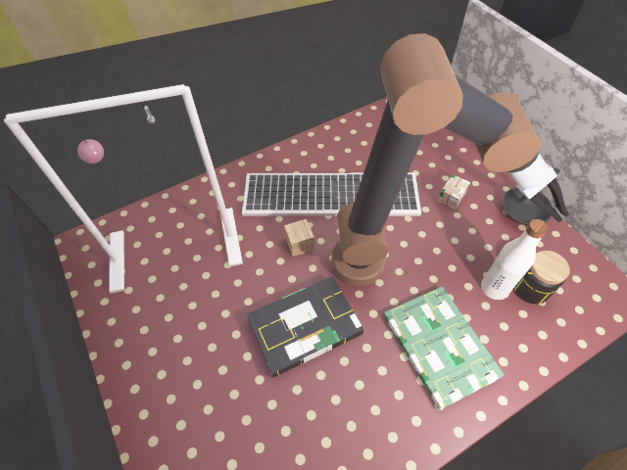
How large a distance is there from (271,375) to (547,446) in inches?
40.46

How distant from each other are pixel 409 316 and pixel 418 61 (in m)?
0.521

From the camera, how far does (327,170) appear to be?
1.148m

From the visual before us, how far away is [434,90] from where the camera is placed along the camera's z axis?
0.547 m

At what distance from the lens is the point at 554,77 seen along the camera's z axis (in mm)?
1087

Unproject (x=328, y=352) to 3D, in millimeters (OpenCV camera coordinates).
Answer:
(30, 235, 875)

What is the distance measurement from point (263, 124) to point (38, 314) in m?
1.632

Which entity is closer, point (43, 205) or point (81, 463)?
point (81, 463)

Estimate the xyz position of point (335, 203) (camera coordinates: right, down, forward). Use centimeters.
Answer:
(5.4, -7.8, 106.7)

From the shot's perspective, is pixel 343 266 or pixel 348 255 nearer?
pixel 348 255

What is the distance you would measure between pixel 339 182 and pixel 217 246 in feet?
1.114

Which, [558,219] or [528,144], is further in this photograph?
[558,219]

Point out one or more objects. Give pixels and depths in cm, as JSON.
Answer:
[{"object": "keyboard", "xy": [315, 194], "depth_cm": 108.6}, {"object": "box", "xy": [454, 191], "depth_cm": 104.9}, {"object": "cube", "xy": [299, 237], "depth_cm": 96.7}, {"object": "book", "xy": [442, 348], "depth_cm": 85.8}]

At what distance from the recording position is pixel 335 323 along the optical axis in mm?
882

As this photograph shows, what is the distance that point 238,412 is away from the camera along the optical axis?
0.813m

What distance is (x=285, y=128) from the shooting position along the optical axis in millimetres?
2177

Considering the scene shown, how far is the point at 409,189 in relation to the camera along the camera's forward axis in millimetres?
1086

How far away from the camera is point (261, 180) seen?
111.0cm
